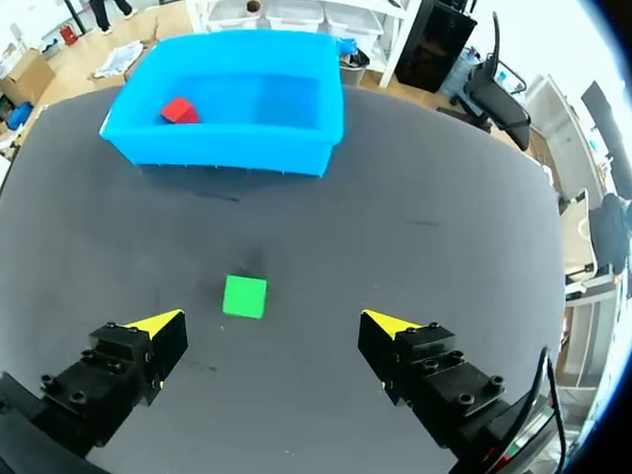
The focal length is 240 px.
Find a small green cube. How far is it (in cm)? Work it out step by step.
Location: (244, 294)
Opposite edges: (223, 294), (265, 299)
Size in the image = sqrt((265 - 223)^2 + (299 - 294)^2) = 42 px
True size: about 3.2 cm
Distance from the camera = focal length * true size / size in the image = 240 * 3.2 / 42 = 18.3 cm
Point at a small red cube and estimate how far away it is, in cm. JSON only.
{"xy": [178, 112], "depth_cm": 21.9}
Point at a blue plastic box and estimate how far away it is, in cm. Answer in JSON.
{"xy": [262, 88], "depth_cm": 26.3}
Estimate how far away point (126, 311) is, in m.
0.192
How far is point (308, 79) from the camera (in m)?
0.267
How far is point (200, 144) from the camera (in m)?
0.192
